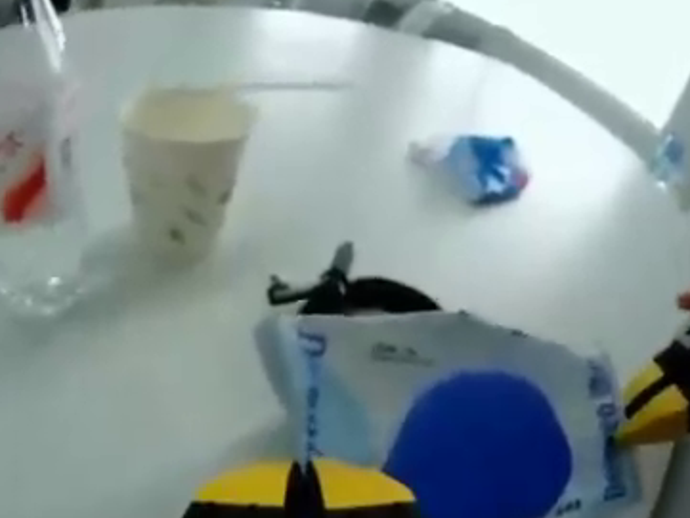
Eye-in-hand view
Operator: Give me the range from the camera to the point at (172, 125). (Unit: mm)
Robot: 198 millimetres
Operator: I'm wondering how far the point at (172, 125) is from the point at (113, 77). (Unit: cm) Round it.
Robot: 30 centimetres
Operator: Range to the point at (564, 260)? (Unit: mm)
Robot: 374 millimetres
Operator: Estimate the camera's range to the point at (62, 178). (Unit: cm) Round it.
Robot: 13 centimetres
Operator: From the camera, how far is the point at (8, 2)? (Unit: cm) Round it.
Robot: 8 centimetres
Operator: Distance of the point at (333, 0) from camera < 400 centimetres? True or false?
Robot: True
